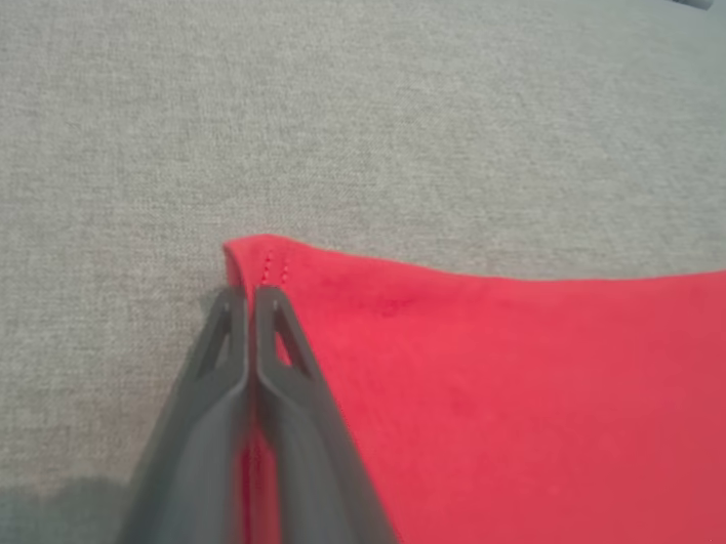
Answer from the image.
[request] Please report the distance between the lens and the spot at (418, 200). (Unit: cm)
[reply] 16.2 cm
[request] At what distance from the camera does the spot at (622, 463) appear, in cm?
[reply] 14.0 cm
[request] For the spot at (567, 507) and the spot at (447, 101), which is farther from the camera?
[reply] the spot at (447, 101)
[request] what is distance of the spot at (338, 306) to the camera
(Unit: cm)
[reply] 13.0 cm
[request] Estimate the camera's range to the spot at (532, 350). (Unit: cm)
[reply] 14.8 cm
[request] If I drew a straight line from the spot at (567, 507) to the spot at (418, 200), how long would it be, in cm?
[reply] 9.0 cm
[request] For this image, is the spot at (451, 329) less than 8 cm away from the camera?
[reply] no
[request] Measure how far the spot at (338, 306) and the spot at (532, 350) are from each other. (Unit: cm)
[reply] 5.6 cm
